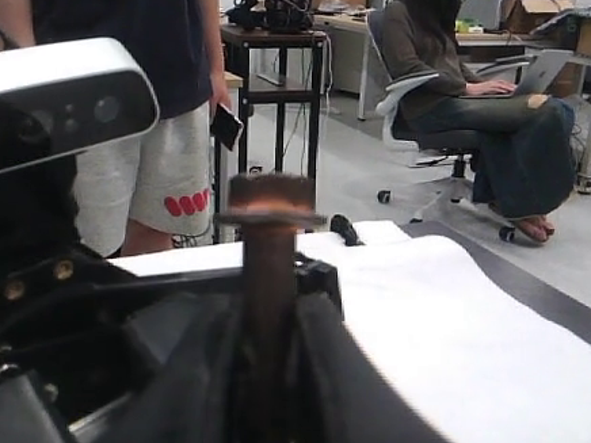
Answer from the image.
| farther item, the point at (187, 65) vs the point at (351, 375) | the point at (187, 65) |
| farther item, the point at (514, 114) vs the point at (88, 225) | the point at (514, 114) |
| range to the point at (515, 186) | 9.0 feet |
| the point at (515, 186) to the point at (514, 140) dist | 0.6 feet |
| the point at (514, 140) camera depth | 8.8 feet |
